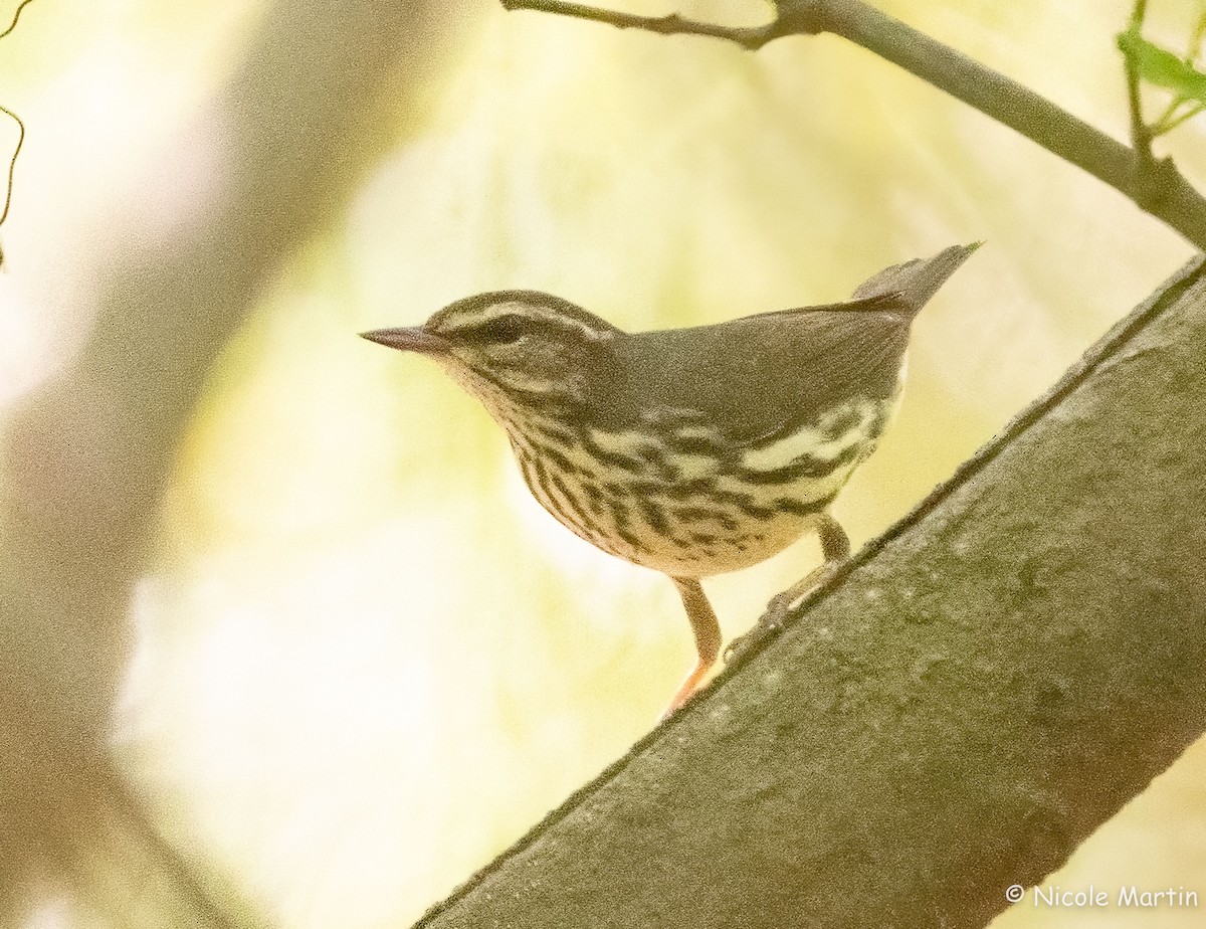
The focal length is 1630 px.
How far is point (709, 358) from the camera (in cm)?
34.9
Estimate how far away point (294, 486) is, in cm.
42.1
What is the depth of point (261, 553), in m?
0.418
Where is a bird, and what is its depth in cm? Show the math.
Position in the image: (688, 421)
Opposite edges: (361, 334), (881, 430)
Size in the image = √((881 − 361)² + (430 − 334)²) = 529 px
Real size ≈ 11.3 cm
Distance = focal length × real size ÷ size in the image = 1630 × 11.3 ÷ 529 = 34.8 cm
